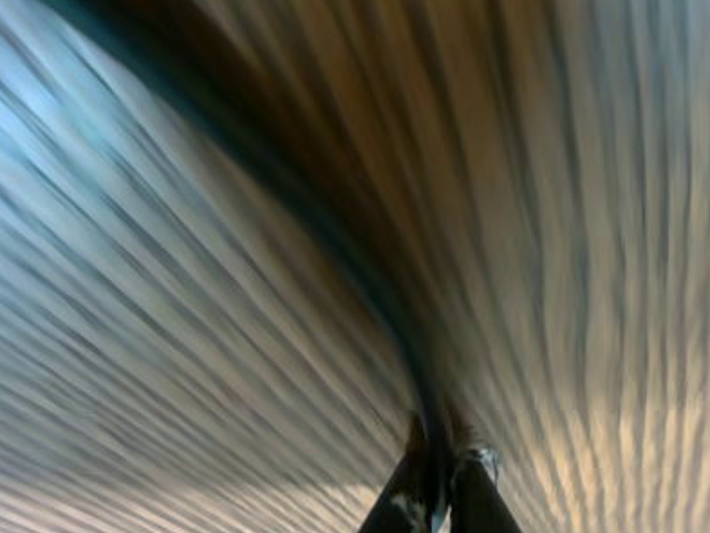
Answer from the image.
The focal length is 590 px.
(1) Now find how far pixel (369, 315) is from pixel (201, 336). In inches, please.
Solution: Just about 0.8 inches.
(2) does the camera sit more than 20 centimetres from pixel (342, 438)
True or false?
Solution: false
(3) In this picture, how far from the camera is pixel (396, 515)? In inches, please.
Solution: It's about 2.7 inches away.
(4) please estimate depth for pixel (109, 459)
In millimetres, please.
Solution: 90 millimetres.
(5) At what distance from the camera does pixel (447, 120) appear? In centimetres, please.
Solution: Close to 5.2 centimetres.
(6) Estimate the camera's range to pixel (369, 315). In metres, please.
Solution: About 0.069 metres from the camera.
